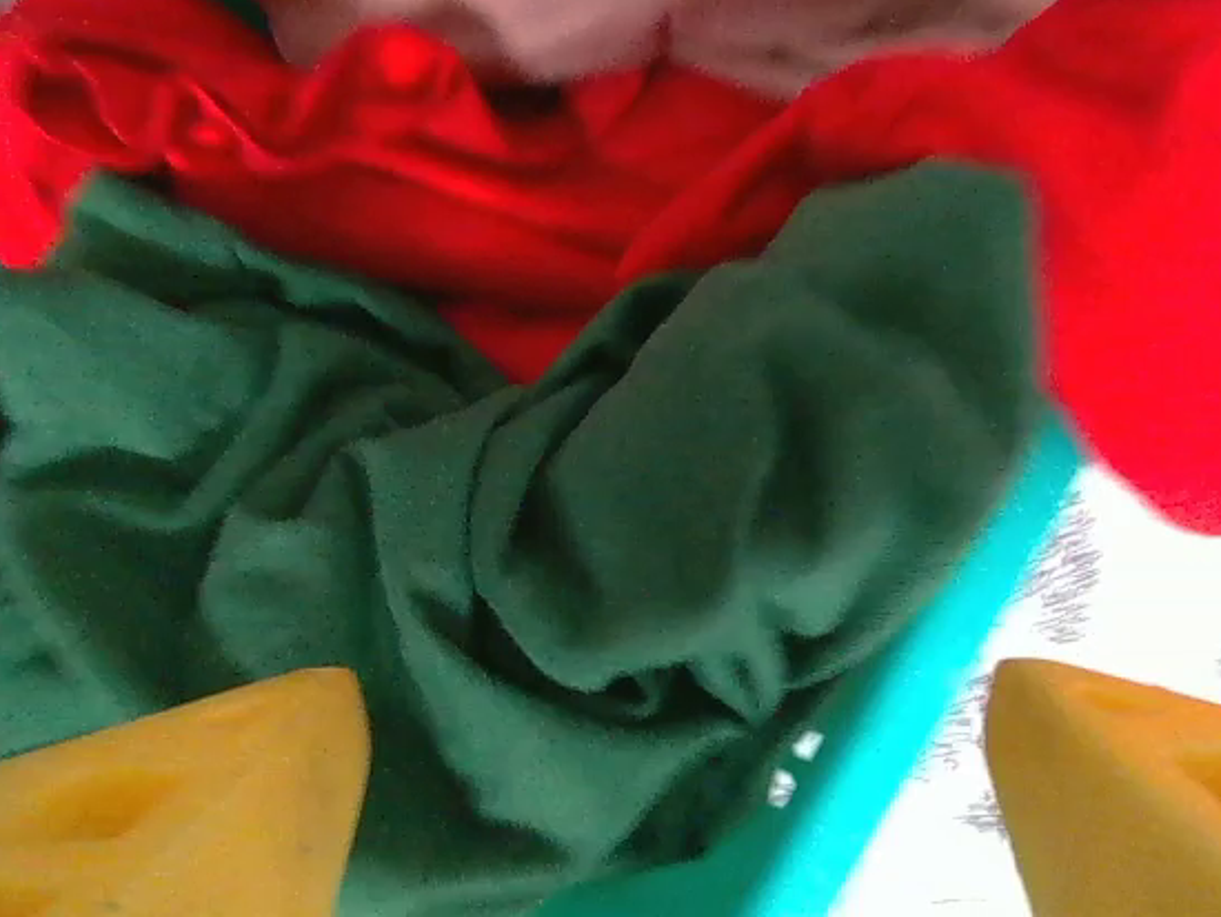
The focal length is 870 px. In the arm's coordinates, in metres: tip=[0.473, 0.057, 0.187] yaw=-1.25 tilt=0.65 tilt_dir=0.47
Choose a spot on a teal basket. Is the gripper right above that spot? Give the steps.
Teal basket: at (786, 862)
Going straight down, the gripper lands at: (704, 656)
Error right in the picture: about 0.011 m
Error up in the picture: about -0.039 m
Picture right, in the arm's axes = (cos(yaw), sin(yaw)) = (cos(-1.25), sin(-1.25)) = (0.315, -0.949)
Picture up, in the arm's axes = (-sin(yaw), cos(yaw)) = (0.949, 0.315)
Move = error right * picture right + error up * picture up = 0.011 * (0.315, -0.949) + (-0.039) * (0.949, 0.315) = (-0.034, -0.023) m
Goal = tip + move = (0.473, 0.057) + (-0.034, -0.023) = (0.439, 0.034) m
Length of the move = sqrt((-0.034)^2 + (-0.023)^2) = 0.041 m
Lined up (within 0.02 m)? 0.041 >= 0.02, so no
